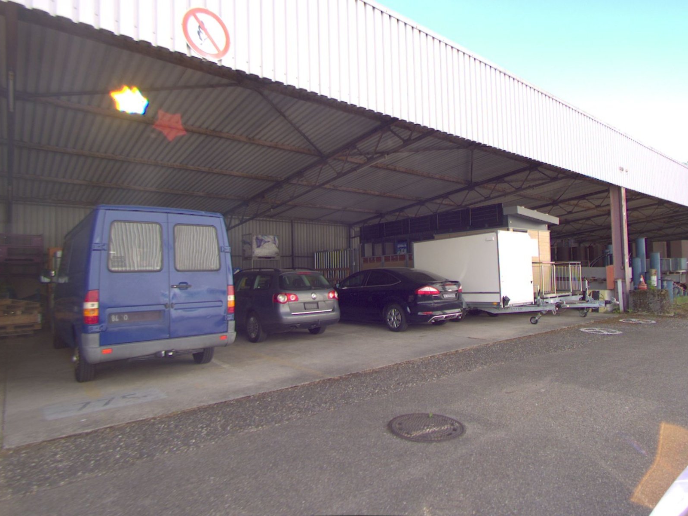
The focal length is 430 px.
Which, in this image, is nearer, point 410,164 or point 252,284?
point 252,284

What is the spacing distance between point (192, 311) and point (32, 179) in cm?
1103

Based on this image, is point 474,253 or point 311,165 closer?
point 474,253

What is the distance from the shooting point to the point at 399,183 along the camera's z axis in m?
17.5

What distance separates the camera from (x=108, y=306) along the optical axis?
534 centimetres

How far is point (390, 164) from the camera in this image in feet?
49.0

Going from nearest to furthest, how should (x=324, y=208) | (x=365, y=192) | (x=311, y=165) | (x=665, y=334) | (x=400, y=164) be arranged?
(x=665, y=334), (x=311, y=165), (x=400, y=164), (x=365, y=192), (x=324, y=208)

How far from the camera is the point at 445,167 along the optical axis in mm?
15789

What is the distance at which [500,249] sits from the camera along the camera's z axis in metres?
10.7

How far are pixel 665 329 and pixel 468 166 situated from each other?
8574 millimetres

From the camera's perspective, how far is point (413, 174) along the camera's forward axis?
1641cm

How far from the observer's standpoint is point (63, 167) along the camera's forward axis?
1292 centimetres

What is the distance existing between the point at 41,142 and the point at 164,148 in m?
2.85

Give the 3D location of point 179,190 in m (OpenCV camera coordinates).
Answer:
(-6.08, -2.41, 16.08)

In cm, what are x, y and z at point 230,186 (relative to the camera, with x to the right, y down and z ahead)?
(-426, -258, 1621)

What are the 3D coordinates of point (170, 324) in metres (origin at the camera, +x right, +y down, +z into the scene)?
(-2.29, 0.85, 5.74)

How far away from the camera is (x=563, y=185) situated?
19.8 metres

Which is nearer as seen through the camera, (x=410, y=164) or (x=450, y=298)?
(x=450, y=298)

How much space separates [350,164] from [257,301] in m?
7.39

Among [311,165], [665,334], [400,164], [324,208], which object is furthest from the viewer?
[324,208]

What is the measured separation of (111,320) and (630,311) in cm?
1376

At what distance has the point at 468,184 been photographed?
17923mm

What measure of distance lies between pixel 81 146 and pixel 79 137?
2.05 feet
